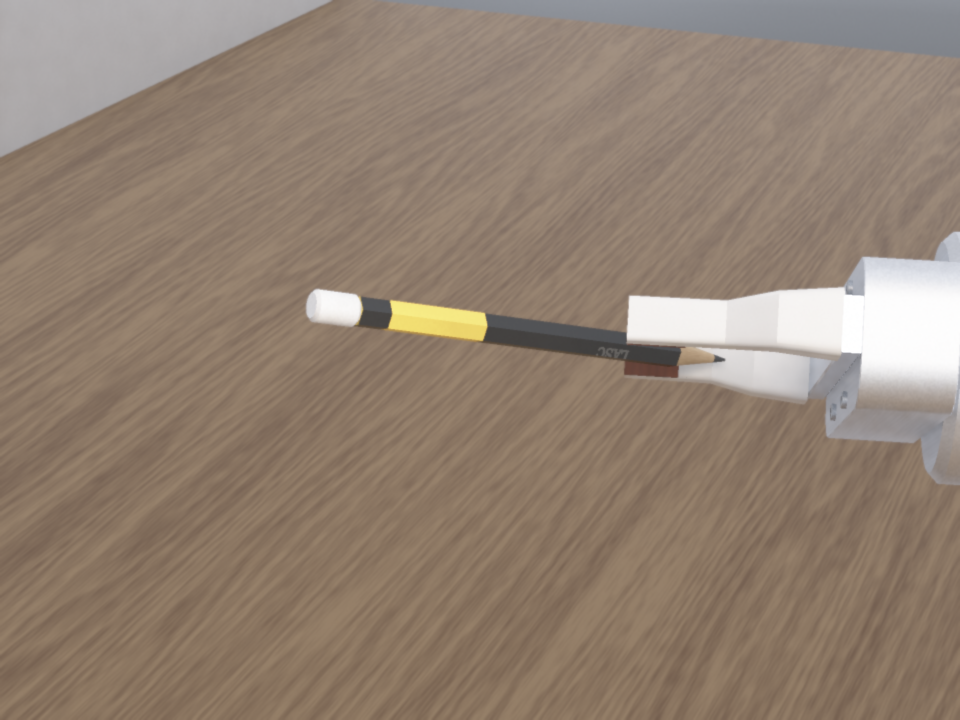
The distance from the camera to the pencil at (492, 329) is 0.8 metres.
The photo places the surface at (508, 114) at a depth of 4.7 metres.
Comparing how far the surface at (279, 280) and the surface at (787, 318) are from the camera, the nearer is the surface at (787, 318).
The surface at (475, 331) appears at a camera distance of 0.8 metres.
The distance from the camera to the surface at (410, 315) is 0.7 metres.
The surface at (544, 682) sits 2.7 metres from the camera.
